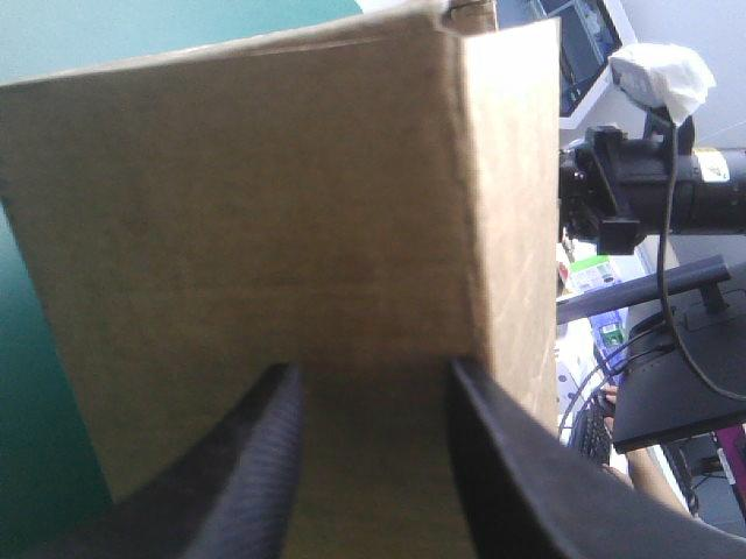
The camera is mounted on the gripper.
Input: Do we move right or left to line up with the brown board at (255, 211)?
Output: Left.
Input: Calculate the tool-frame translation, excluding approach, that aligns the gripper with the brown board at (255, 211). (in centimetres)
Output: 2.3 cm to the left / 4.0 cm up.
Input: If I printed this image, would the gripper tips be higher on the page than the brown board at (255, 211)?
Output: No.
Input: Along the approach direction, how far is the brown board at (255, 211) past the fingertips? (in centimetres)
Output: 0.7 cm.
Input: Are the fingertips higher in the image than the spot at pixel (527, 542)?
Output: Yes.
